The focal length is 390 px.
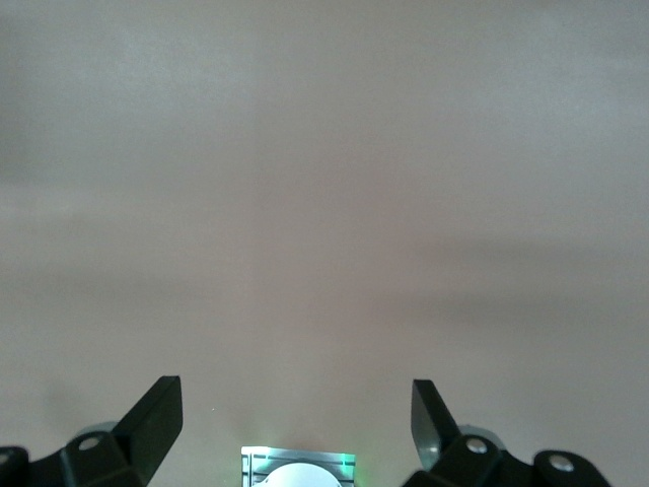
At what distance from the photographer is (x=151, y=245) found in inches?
22.63

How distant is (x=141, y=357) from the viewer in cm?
62.3

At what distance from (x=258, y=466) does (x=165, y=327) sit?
0.957ft

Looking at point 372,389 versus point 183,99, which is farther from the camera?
point 372,389

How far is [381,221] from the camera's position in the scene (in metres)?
0.555

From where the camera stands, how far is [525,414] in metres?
0.624

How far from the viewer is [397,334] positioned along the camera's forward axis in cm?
59.7

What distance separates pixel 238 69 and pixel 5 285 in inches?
19.19

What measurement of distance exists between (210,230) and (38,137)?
0.269 meters

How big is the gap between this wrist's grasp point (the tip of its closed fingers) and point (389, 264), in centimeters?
42.0

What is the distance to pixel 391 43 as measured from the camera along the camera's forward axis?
497 mm

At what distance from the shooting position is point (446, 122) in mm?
519

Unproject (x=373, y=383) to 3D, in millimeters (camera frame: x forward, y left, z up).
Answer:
(620, -74, -218)

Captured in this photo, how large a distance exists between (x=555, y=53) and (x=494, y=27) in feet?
0.279

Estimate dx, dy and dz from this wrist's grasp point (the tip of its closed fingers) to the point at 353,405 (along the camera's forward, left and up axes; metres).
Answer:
(0.468, -0.053, -0.199)

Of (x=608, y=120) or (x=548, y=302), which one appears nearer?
(x=608, y=120)

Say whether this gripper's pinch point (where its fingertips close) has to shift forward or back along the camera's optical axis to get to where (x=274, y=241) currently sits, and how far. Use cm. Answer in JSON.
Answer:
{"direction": "forward", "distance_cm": 40.4}

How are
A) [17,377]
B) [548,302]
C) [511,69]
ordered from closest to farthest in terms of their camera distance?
1. [511,69]
2. [548,302]
3. [17,377]

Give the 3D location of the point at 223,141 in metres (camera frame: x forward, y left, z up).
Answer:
(0.534, 0.141, 0.141)

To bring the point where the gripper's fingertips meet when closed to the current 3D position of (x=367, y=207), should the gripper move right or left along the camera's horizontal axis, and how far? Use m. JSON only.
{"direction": "right", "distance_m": 0.067}

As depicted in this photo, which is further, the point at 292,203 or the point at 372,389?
the point at 372,389

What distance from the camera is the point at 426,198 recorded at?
1.788 ft

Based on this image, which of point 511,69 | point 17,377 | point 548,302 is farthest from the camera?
point 17,377

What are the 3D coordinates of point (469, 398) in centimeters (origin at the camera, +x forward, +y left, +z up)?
(62.1, -22.6, -24.4)

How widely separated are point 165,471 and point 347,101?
0.680 metres

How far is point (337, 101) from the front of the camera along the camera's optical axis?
51.7 centimetres

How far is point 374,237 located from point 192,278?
0.277 metres
